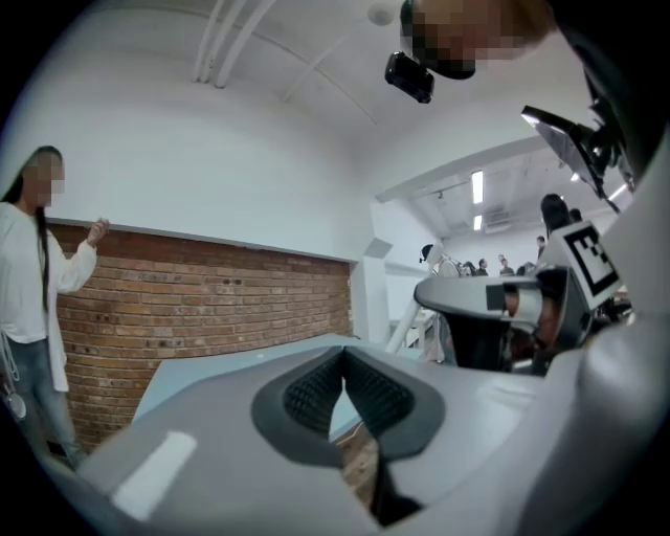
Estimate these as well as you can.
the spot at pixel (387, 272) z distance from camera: 203.6 cm.
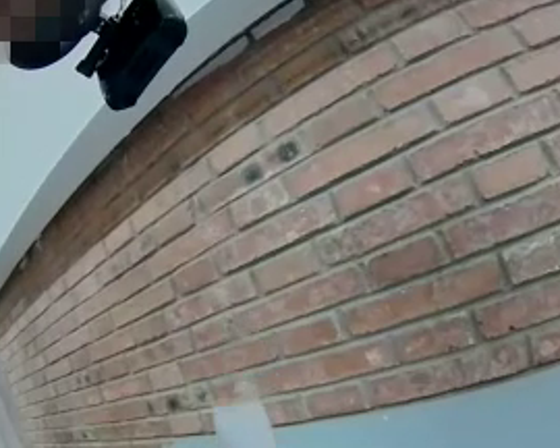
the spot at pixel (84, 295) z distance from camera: 72.2 cm.
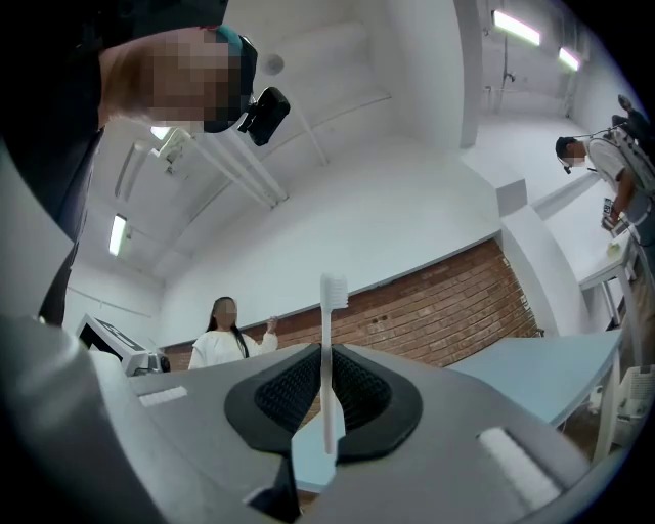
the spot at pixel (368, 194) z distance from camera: 122.6 cm.
